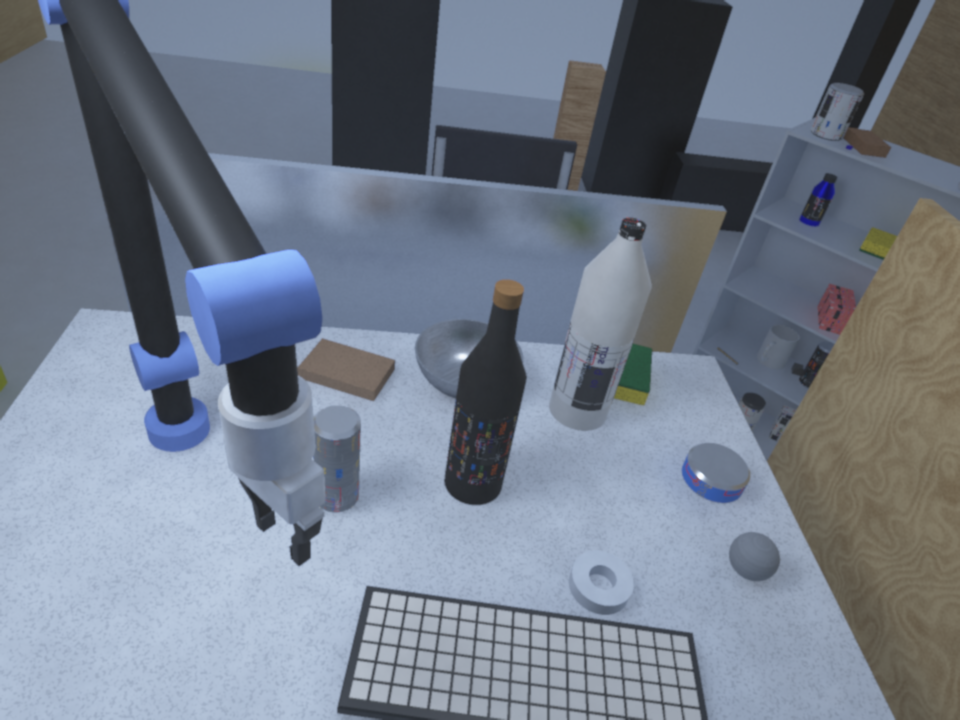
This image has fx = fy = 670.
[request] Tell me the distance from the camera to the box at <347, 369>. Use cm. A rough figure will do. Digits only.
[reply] 98
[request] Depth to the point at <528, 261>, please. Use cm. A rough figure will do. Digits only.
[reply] 123
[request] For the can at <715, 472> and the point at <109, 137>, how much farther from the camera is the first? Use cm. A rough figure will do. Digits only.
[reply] 27
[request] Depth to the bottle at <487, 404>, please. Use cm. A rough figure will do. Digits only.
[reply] 74
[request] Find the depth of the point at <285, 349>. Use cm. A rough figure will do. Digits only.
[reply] 41
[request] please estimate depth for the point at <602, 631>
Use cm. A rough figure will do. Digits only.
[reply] 72
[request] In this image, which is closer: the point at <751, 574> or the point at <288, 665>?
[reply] point at <288, 665>
